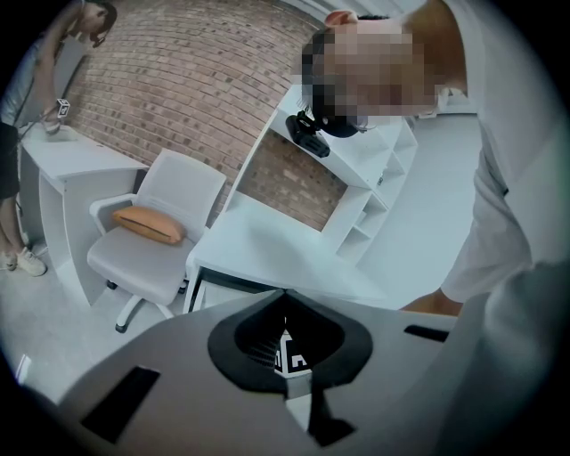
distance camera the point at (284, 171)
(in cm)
Estimated at 85.0 cm.
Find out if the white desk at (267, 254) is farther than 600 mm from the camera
no
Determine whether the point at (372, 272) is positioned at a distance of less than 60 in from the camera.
yes
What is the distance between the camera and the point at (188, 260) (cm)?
Close to 44.7 cm.
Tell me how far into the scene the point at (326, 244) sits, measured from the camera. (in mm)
I'd estimate 913 mm.
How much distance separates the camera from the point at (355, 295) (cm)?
47.3 cm, roughly.
